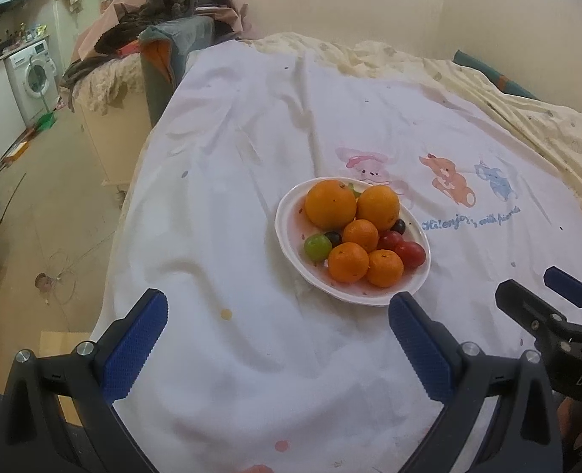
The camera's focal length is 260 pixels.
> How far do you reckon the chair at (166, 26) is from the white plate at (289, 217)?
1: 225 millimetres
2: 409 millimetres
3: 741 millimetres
2: 409 millimetres
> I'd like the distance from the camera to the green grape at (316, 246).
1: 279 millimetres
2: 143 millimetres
1: 279 millimetres
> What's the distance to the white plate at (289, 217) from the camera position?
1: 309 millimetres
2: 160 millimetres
1: 309 millimetres
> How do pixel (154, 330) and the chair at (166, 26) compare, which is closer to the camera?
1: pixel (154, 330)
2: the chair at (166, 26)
1: pixel (154, 330)
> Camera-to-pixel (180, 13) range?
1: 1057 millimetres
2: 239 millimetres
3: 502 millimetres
3: 502 millimetres
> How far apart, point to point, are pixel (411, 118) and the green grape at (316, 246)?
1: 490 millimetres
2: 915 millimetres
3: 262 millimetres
1: 490 millimetres
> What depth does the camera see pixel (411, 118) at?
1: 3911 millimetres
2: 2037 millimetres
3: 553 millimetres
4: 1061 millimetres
3: 553 millimetres
